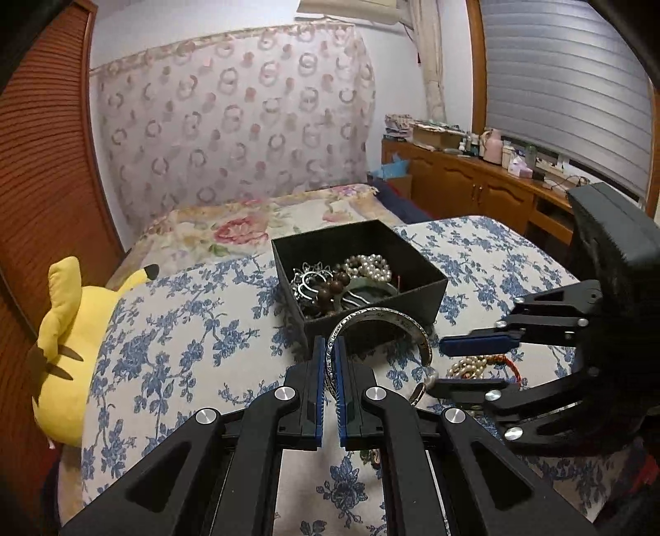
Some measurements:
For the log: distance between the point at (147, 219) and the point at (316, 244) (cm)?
213.9
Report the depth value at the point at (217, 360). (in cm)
20.7
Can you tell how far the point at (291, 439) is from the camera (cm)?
6.6
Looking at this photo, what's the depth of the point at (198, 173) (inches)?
66.5
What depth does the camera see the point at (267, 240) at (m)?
0.979
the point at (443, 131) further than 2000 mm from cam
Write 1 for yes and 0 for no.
0
